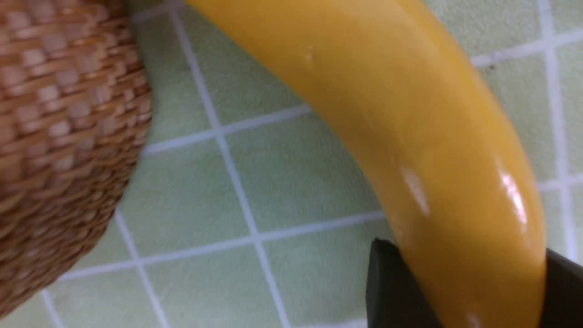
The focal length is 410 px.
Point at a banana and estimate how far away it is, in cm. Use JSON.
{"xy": [410, 136], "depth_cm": 8.3}
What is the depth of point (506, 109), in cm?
11.7
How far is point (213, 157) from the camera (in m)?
0.134
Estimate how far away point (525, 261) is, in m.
0.083
